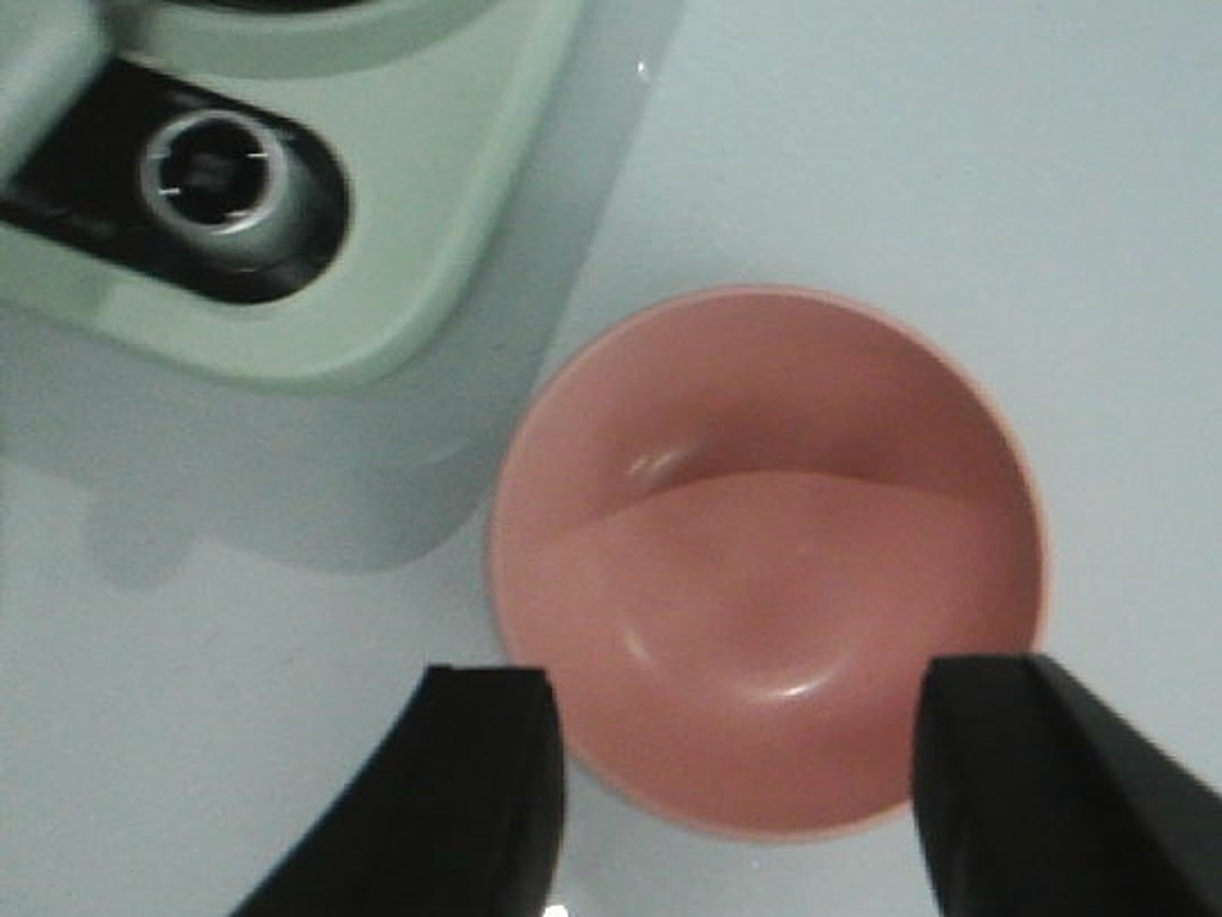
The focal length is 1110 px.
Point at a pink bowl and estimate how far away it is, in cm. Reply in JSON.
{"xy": [766, 506], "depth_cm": 32.2}
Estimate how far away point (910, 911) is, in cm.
30.9
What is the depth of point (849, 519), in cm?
31.9
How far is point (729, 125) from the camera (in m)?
0.355
